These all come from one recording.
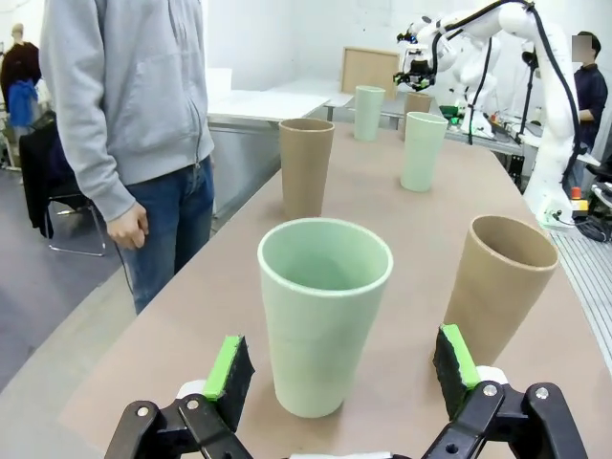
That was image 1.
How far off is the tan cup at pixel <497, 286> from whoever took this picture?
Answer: 242 mm
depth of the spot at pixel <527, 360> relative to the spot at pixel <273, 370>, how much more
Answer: 70 mm
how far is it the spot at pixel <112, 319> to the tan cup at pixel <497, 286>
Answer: 1696 mm
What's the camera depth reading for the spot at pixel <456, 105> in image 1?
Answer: 2373 mm
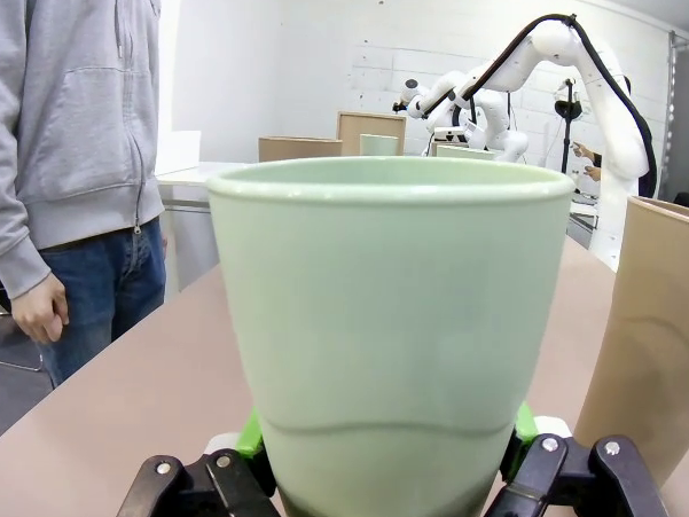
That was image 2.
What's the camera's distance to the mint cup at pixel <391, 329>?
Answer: 62 mm
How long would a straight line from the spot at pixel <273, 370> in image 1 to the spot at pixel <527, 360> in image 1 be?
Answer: 300 mm
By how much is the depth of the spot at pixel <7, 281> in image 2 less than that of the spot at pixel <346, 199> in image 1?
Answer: 225 mm
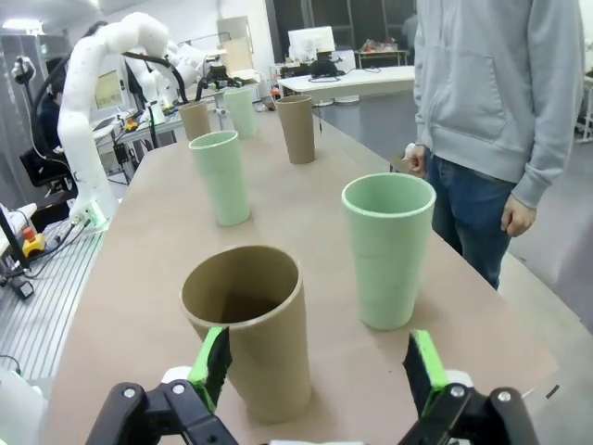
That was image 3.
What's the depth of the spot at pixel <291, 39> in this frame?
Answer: 4652 mm
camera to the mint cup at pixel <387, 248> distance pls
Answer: 289 mm
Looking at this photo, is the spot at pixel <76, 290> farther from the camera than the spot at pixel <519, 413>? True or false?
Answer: True
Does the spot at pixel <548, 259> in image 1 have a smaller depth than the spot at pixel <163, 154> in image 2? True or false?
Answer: True
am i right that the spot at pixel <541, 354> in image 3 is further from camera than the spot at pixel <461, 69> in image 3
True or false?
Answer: False
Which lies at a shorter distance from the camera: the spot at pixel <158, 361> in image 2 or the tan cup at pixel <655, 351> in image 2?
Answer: The tan cup at pixel <655, 351> in image 2
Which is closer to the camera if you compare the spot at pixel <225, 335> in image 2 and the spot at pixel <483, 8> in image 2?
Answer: The spot at pixel <225, 335> in image 2
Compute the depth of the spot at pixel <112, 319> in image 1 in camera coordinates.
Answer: 1479 mm
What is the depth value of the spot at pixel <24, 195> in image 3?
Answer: 3594 mm
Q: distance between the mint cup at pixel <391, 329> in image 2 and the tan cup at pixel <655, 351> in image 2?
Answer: 143 mm
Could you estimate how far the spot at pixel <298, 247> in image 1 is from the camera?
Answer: 264 mm
